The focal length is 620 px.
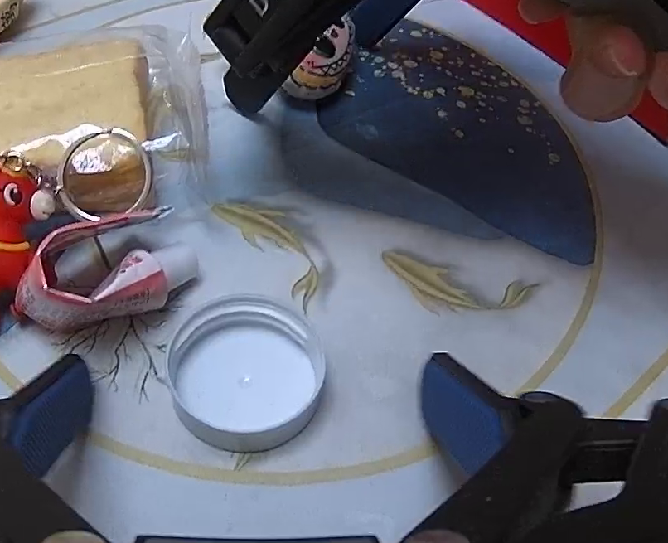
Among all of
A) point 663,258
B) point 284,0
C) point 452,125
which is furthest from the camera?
point 452,125

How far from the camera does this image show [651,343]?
188mm

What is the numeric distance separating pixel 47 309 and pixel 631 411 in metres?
0.170

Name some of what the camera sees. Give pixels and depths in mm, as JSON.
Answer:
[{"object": "marbled blue-and-white table", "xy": [390, 168], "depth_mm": 227}, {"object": "shallow round silver metal lid", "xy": [246, 384], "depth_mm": 166}, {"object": "crumpled pink tube", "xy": [140, 287], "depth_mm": 161}]

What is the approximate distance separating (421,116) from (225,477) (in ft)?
0.537

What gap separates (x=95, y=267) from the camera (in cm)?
16.5

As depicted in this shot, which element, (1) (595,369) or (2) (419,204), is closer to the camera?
(1) (595,369)

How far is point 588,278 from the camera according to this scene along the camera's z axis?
0.202 m

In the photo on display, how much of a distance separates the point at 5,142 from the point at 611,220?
221 mm

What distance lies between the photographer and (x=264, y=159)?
224 mm

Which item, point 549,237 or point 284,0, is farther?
point 549,237

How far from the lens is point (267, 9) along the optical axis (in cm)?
14.9

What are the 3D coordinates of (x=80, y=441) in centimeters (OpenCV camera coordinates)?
(-6.5, 4.6, 15.0)

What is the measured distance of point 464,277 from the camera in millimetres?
198

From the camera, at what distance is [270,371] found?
0.169 metres

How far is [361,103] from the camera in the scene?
0.250m

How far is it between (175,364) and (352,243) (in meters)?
0.071

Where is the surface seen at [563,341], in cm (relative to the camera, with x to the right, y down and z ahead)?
(7.2, 2.3, 18.5)
